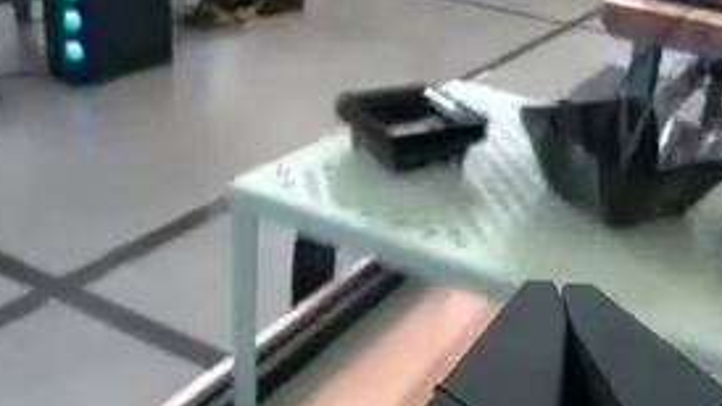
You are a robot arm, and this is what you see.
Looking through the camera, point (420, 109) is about 0.49 metres away.
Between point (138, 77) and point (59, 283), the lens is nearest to point (59, 283).
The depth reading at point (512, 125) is 0.53 metres.
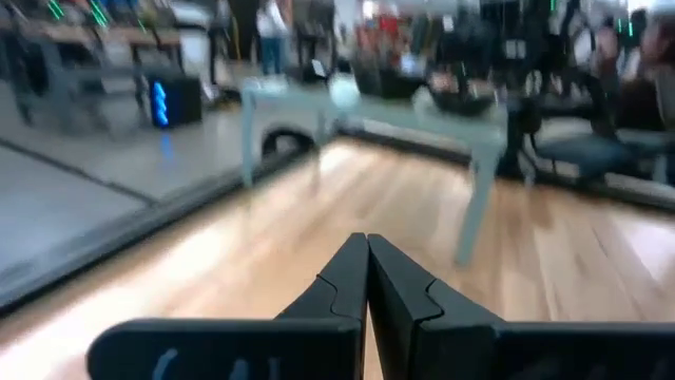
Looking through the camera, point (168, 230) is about 0.39 metres away.
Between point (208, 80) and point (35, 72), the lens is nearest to point (35, 72).
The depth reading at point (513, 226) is 0.50 metres.
